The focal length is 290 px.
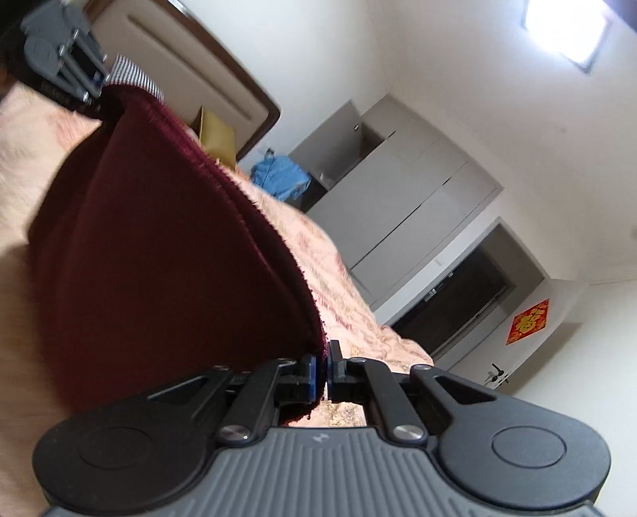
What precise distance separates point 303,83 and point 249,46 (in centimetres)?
74.7

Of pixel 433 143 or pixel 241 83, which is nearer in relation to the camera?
pixel 241 83

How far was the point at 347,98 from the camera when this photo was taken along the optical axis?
9.223ft

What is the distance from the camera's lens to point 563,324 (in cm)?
213.0

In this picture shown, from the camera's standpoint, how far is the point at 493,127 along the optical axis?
7.596 feet

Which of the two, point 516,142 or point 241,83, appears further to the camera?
point 516,142

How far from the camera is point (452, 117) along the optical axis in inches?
109.69

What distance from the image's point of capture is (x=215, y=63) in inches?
57.44

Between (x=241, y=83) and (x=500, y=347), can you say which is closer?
(x=241, y=83)

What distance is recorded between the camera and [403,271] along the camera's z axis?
2.926 metres

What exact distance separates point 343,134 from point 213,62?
2.098m

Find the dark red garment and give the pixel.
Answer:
[167, 271]

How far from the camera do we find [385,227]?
3.002 metres

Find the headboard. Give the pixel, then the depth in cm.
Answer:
(207, 64), 142.6 cm

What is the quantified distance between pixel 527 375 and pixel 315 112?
129.14 inches

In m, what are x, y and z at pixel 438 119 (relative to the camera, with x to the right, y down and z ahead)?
(1.351, -1.794, 2.875)

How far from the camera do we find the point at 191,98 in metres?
1.530

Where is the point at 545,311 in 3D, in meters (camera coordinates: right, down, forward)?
(1.916, 0.310, 1.980)

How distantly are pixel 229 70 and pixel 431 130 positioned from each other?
231.9 cm
